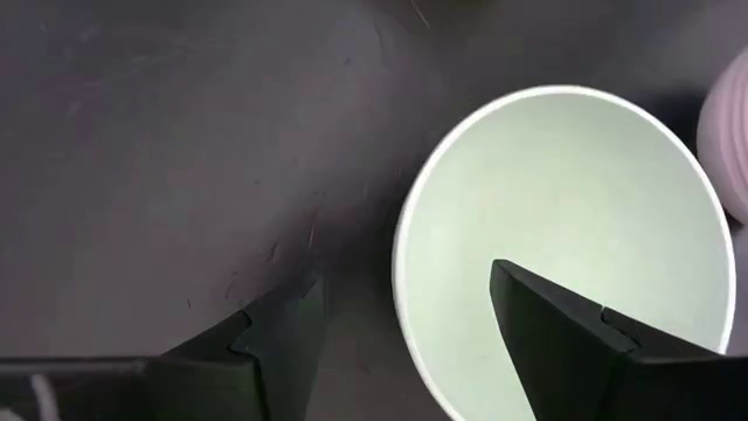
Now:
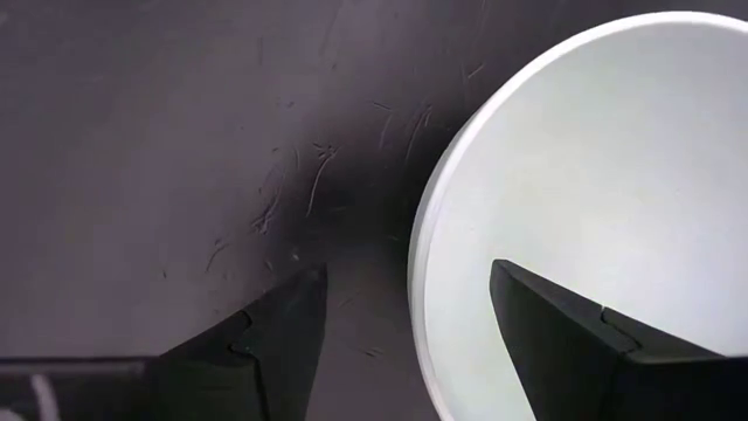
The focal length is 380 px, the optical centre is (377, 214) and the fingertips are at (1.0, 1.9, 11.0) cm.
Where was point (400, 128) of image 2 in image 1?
[379, 177]
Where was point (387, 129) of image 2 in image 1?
[368, 180]
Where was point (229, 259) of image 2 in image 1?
[245, 286]
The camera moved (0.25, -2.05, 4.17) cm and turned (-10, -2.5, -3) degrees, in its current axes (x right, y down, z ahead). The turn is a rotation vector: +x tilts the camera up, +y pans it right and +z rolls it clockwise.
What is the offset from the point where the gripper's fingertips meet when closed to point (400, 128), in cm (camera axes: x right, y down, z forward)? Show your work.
In image 1: (379, 177)
Lens distortion: small
With the camera's turn undone = (379, 177) rotated by (10, 2.5, 3) degrees = (400, 109)
Shift in y = 109 - 128 = -19 px
Pixels from centre = 109 - 214 = -105 px
Depth = (focal length × move down - pixels from centre × move ahead) / shift = (380 × (-2.05) - (-105) × 4.17) / (-19) = (-779 - (-437.85)) / (-19) = -341.15 / (-19) = 18.0 cm
Right of the camera = (x - centre x) × depth / focal length = (400 - 377) × 18.0 / 380 = 1.1 cm
Down from the camera = (y - centre y) × depth / focal length = (128 - 214) × 18.0 / 380 = -4.1 cm
Offset = (right, down, depth) - fingertips = (1.1, -4.1, 18.0) - (1.0, 1.9, 11.0) = (0.1, -6.0, 7.0) cm
Would closing now pinch that exact spot? no
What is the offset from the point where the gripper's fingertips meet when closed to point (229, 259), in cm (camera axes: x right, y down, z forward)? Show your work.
In image 1: (245, 286)
Lens distortion: small
With the camera's turn undone = (245, 286) rotated by (10, 2.5, 3) degrees = (264, 212)
Shift in y = 212 - 259 = -47 px
Pixels from centre = 212 - 214 = -2 px
Depth = (focal length × move down - pixels from centre × move ahead) / shift = (380 × (-2.05) - (-2) × 4.17) / (-47) = (-779 - (-8.34)) / (-47) = -770.66 / (-47) = 16.4 cm
Right of the camera = (x - centre x) × depth / focal length = (229 - 377) × 16.4 / 380 = -6.4 cm
Down from the camera = (y - centre y) × depth / focal length = (259 - 214) × 16.4 / 380 = 1.9 cm
Offset = (right, down, depth) - fingertips = (-6.4, 1.9, 16.4) - (1.0, 1.9, 11.0) = (-7.4, 0.0, 5.4) cm
Would closing now pinch that exact spot? no
